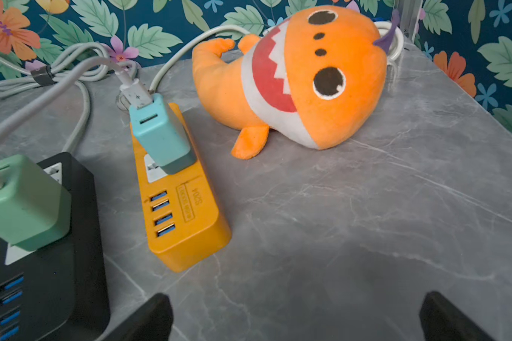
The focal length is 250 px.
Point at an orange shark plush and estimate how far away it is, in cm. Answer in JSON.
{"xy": [307, 79], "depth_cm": 18.3}
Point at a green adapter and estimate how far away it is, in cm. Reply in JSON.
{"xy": [19, 201], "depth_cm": 14.5}
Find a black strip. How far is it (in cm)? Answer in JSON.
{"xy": [44, 286], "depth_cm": 15.4}
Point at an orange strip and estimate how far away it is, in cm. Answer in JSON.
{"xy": [186, 215], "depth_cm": 17.3}
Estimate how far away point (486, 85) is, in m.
0.321
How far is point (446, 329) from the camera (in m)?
0.073
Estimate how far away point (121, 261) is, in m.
0.193
